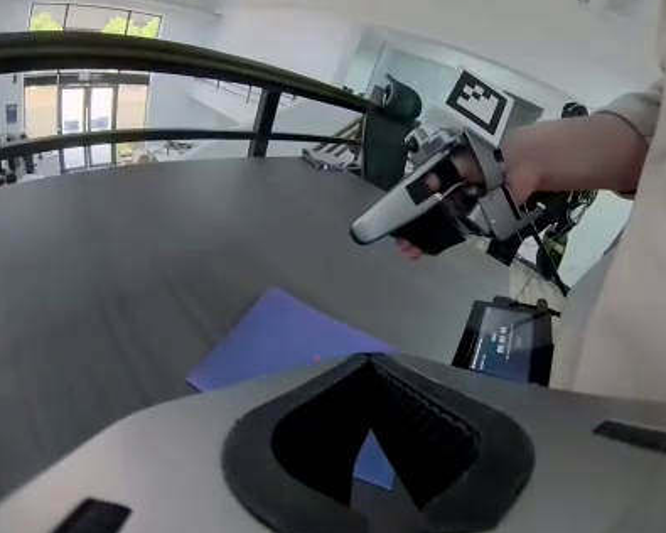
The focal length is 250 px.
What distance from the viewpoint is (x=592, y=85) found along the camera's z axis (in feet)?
4.56

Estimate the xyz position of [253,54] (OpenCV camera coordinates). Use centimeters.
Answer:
(-162.4, -385.1, 377.0)

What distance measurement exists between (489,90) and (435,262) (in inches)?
15.87

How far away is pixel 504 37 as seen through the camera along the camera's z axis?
171.6 centimetres

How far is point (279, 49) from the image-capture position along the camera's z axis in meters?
3.46

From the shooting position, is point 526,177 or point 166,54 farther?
point 166,54

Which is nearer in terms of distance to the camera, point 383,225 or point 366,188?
point 383,225

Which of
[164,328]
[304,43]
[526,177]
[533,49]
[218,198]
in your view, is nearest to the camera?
[526,177]

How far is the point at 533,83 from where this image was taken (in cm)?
190.2

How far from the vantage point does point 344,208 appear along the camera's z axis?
2.012ft

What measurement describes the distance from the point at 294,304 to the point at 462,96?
300mm

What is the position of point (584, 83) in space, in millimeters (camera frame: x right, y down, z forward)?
(2548, -1819, 1440)

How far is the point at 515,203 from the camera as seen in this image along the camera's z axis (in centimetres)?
20.3

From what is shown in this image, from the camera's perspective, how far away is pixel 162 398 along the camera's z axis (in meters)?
0.21

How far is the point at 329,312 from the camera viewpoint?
35.2cm

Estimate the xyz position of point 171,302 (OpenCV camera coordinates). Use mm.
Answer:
(-191, 46, 286)

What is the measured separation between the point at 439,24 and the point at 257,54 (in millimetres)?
3340

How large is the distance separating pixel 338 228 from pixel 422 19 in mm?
3462

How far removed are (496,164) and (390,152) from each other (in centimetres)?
92.8

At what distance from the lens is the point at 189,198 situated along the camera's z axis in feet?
1.48

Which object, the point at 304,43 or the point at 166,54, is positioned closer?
the point at 166,54

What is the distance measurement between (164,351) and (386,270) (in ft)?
1.18

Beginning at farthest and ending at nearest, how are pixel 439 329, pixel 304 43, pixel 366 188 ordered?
pixel 304 43
pixel 366 188
pixel 439 329
